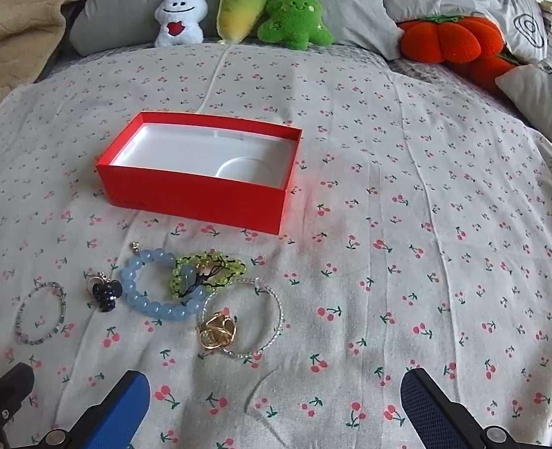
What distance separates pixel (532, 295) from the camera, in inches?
9.4 inches.
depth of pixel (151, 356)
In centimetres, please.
18.4 centimetres.
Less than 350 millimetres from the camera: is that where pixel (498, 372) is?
Yes.
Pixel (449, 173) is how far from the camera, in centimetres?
36.2 centimetres.
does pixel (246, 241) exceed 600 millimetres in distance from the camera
No.
